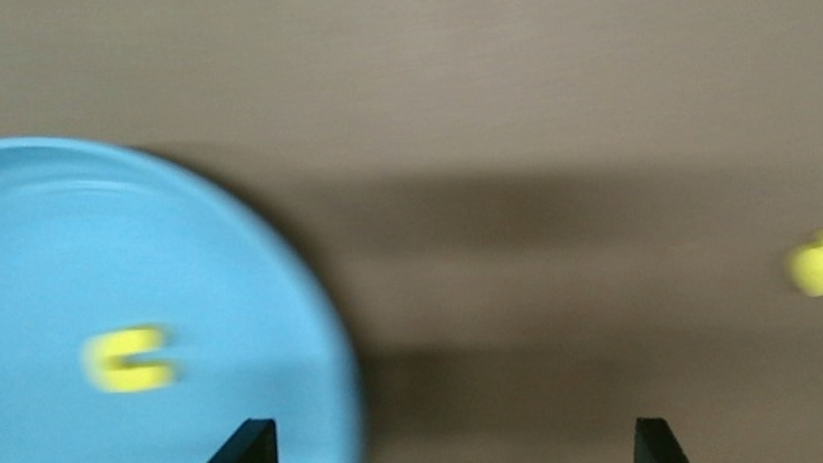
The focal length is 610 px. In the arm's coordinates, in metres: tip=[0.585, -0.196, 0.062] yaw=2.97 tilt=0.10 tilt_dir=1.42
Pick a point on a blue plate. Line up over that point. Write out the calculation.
Blue plate: at (124, 257)
Going straight down, the gripper lands at: (469, 331)
Error right in the image ≈ -0.126 m
Error up in the image ≈ 0.034 m
Image right, in the arm's axes = (cos(yaw), sin(yaw)) = (cos(2.97), sin(2.97)) = (-0.985, 0.171)
Image up, in the arm's axes = (-sin(yaw), cos(yaw)) = (-0.171, -0.985)
Move = error right * image right + error up * image up = -0.126 * (-0.985, 0.171) + 0.034 * (-0.171, -0.985) = (0.118, -0.055) m
New position = tip + move = (0.585, -0.196) + (0.118, -0.055) = (0.703, -0.251) m
Length of the move = sqrt(0.118^2 + (-0.055)^2) = 0.130 m
Lined up to begin with (within 0.02 m)? 0.130 >= 0.02, so no
